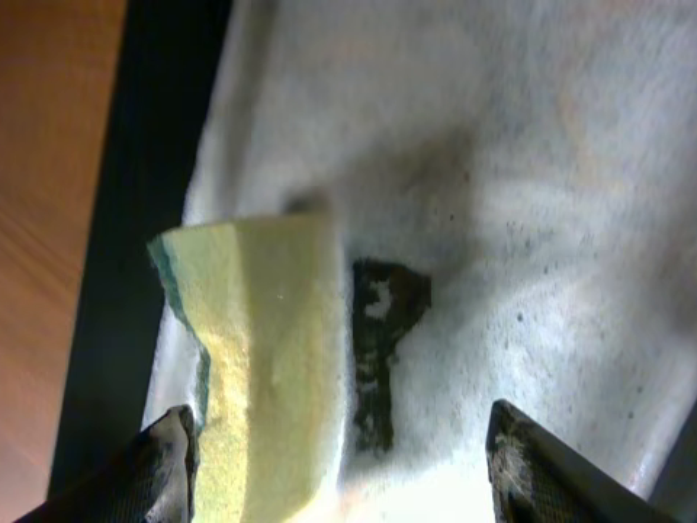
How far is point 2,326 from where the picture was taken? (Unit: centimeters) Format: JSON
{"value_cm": 27.5}
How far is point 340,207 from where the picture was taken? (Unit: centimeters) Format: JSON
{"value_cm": 15.8}
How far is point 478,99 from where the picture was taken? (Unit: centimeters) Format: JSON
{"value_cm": 13.5}
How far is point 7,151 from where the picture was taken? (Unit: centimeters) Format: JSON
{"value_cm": 26.4}
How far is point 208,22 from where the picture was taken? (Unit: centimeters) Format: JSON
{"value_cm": 17.3}
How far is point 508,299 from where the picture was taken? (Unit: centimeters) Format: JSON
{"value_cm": 13.3}
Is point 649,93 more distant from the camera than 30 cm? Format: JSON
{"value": false}
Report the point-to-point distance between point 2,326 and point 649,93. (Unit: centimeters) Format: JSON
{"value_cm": 33.1}
